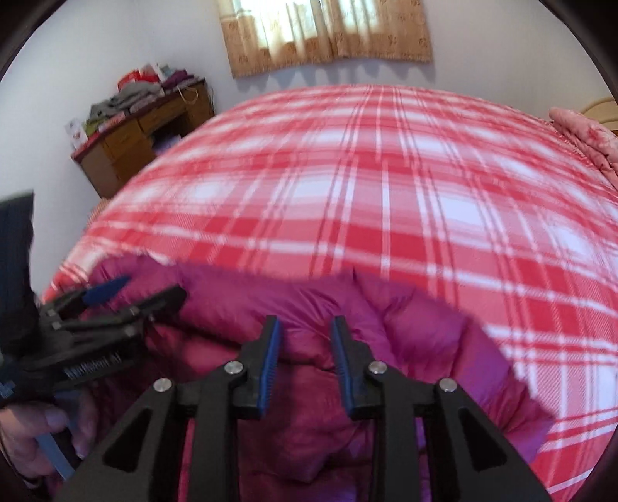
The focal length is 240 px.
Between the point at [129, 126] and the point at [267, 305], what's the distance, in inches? 64.5 inches
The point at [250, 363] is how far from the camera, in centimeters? 8.3 centimeters
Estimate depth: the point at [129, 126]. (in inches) 39.6 inches
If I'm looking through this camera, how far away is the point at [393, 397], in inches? 2.4 inches
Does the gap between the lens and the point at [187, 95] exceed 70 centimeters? yes
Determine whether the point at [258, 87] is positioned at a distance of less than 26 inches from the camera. no
